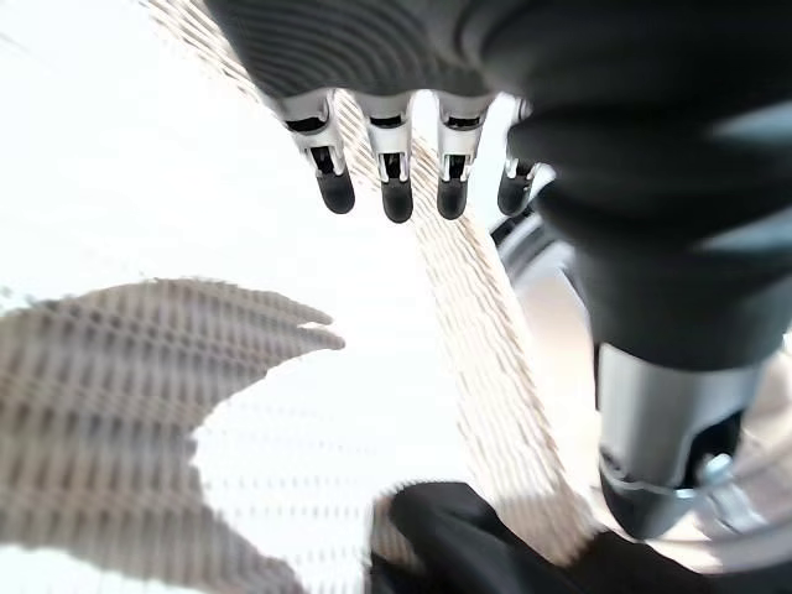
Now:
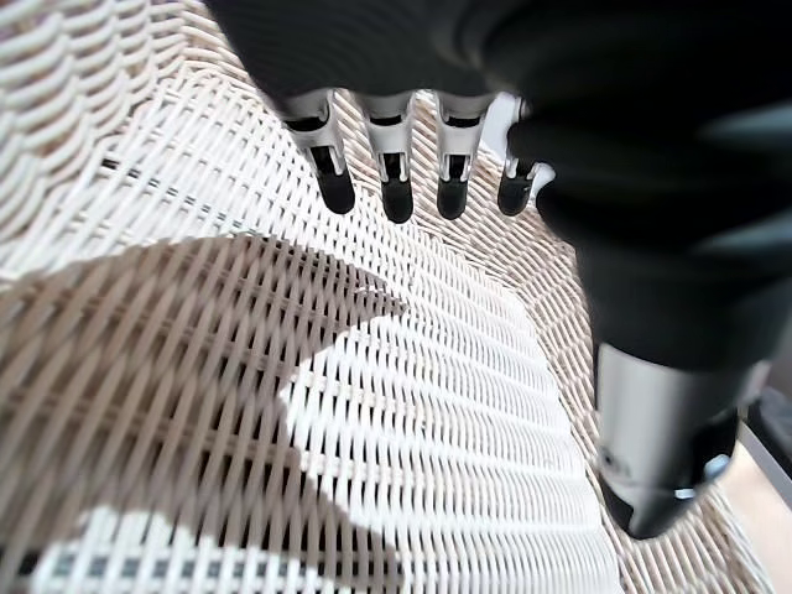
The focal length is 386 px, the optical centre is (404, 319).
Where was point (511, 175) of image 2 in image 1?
on the gripper
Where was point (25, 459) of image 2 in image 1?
out of view
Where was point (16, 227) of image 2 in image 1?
out of view
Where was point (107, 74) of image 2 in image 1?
out of view
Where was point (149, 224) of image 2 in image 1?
[18, 80]
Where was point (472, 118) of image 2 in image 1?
on the gripper
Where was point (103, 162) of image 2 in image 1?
out of view
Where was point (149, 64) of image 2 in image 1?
out of view
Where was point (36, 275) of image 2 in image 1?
out of view
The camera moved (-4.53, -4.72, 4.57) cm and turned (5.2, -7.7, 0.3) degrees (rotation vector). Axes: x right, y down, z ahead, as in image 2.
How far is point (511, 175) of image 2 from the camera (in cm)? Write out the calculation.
In image 1: it moves with the camera, so can't triangulate
Estimated depth: about 14.1 cm
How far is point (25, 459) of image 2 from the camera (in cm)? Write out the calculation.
In image 1: out of view, so can't triangulate
Estimated depth: about 8.3 cm
